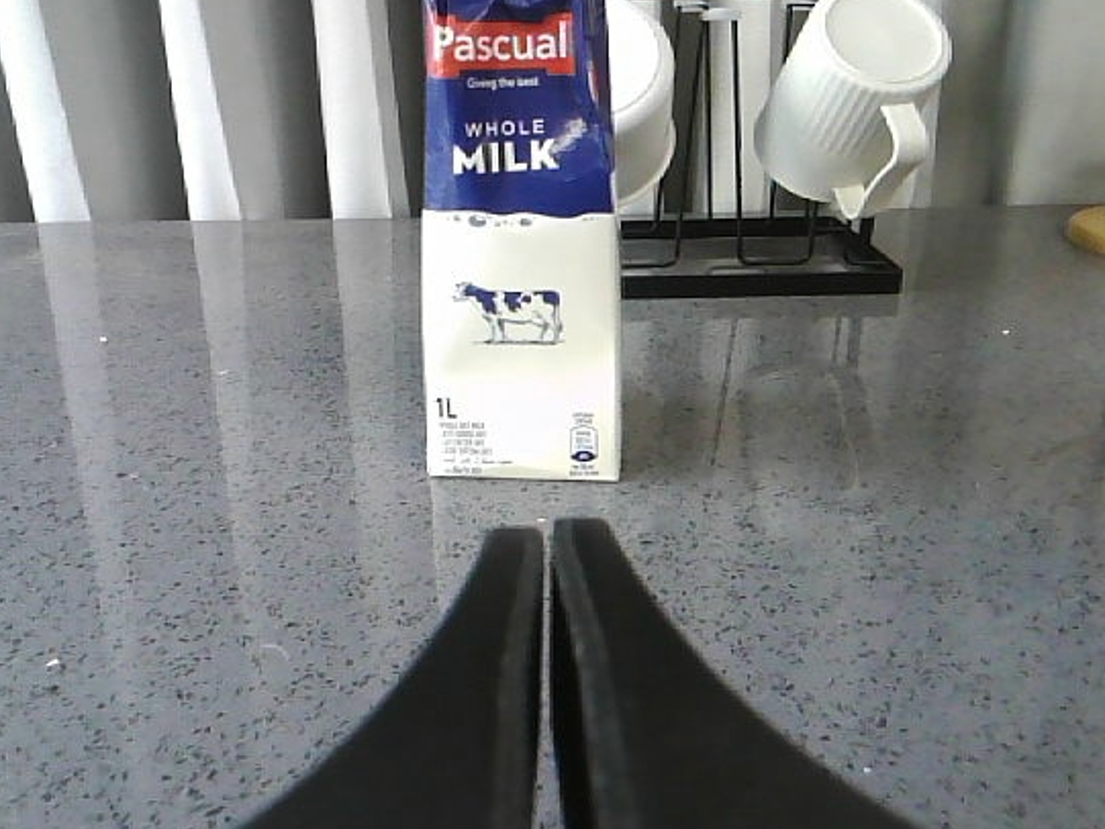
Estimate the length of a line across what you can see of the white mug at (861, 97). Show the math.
Actual size ≈ 8.5 cm
Endpoints: (784, 61), (923, 127)
Size in the image = sqrt((923 - 784)^2 + (127 - 61)^2) = 154 px
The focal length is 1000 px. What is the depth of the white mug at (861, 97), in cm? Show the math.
Distance from the camera = focal length * actual size / size in the image = 1000 * 8.5 / 154 = 55.2 cm
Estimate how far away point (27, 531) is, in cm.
37.0
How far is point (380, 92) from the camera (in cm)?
73.8
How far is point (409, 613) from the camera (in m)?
0.319
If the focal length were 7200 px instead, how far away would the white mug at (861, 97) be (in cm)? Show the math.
Distance from the camera = focal length * actual size / size in the image = 7200 * 8.5 / 154 = 397.4 cm
